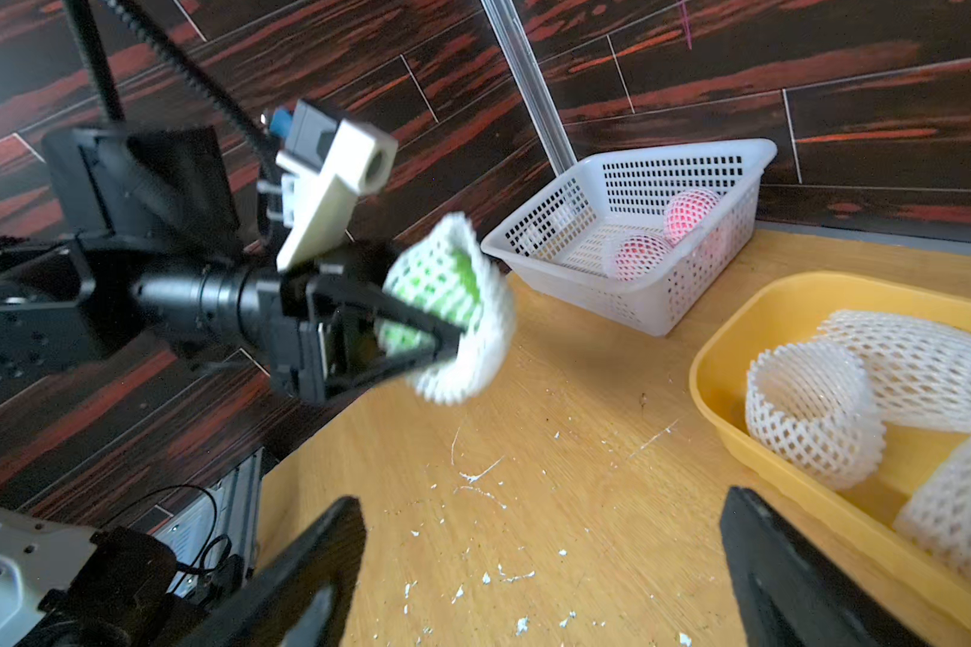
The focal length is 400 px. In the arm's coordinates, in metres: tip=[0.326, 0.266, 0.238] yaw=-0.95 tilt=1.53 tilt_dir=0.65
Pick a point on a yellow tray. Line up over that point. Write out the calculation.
Yellow tray: at (914, 456)
Where the gripper would land: below the image
Offset right in the image: about 0.168 m
Offset up in the image: about 0.120 m
Image right, in the arm's axes = (cos(yaw), sin(yaw)) = (cos(-0.95), sin(-0.95)) = (0.582, -0.813)
Image up, in the arm's axes = (-sin(yaw), cos(yaw)) = (0.813, 0.582)
Move = offset right * image right + offset up * image up = 0.168 * (0.582, -0.813) + 0.120 * (0.813, 0.582) = (0.195, -0.067) m
Goal = tip + move = (0.326, 0.266) + (0.195, -0.067) = (0.521, 0.199) m
Length of the move = sqrt(0.195^2 + (-0.067)^2) = 0.206 m
Lined up already (within 0.02 m)? 0.206 >= 0.02, so no
